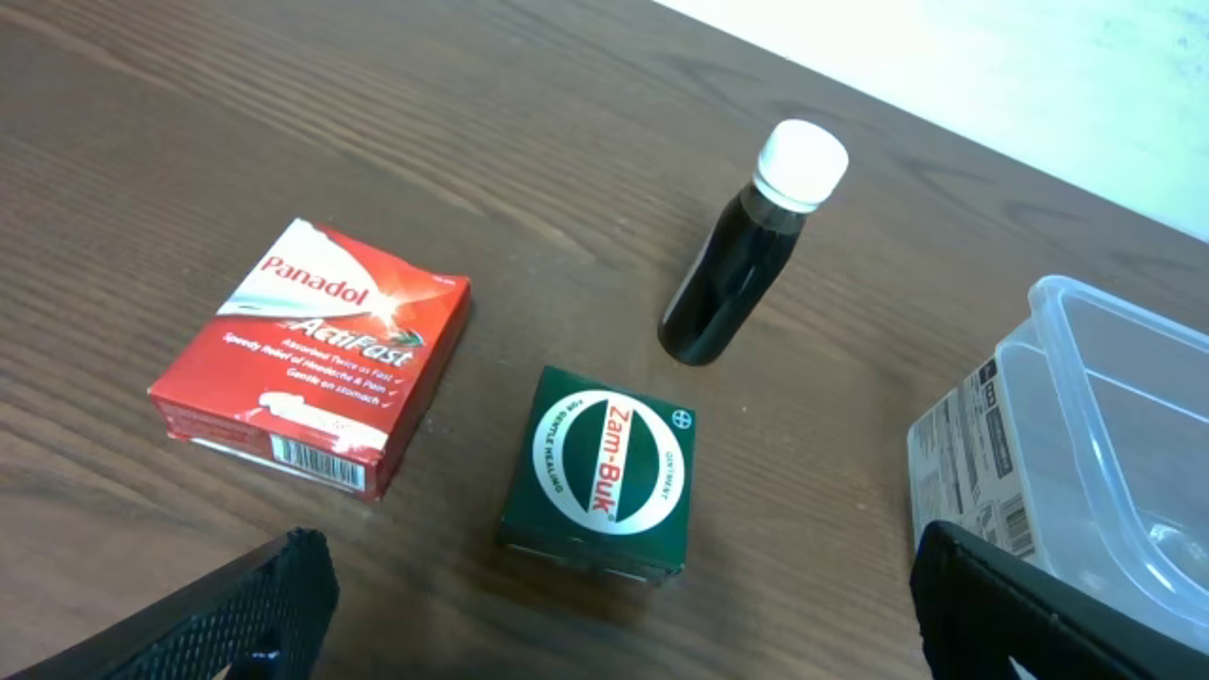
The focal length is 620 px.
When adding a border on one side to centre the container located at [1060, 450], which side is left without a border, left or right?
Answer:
left
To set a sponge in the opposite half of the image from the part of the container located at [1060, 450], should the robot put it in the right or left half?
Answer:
left
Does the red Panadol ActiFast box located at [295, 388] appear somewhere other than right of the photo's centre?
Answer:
yes
